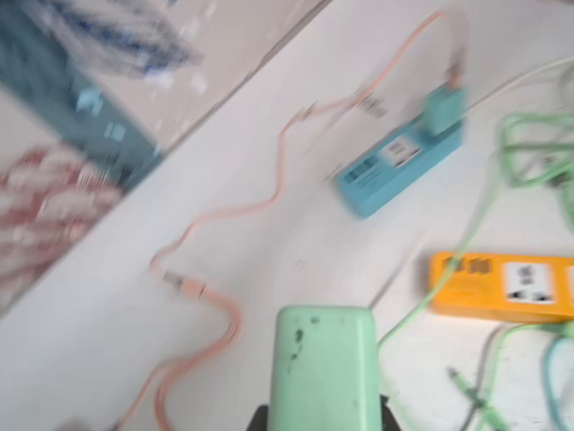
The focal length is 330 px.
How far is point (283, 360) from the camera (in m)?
0.079
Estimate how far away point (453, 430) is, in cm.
26.8
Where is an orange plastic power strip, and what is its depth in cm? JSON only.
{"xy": [509, 287], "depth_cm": 28.0}
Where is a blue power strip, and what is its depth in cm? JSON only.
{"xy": [408, 152], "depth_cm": 36.7}
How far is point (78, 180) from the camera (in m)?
0.470
